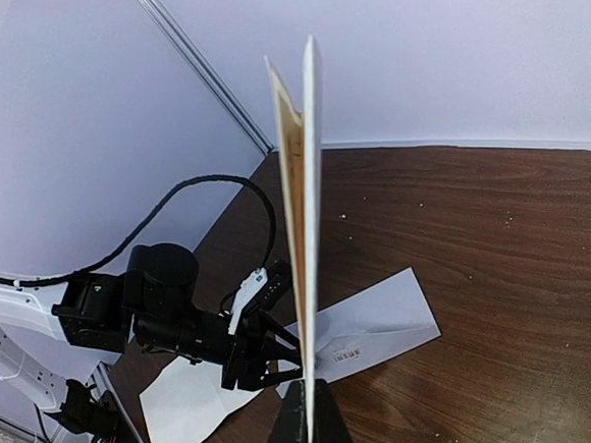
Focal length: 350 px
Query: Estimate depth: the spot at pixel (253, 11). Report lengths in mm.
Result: 581 mm
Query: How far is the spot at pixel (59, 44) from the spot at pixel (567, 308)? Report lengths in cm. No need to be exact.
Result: 98 cm
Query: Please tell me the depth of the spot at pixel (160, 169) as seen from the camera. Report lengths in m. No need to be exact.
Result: 0.77 m
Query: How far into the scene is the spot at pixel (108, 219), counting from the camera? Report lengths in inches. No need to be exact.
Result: 27 in
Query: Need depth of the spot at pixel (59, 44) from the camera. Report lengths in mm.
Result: 559 mm
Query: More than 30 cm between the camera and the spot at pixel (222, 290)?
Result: Yep
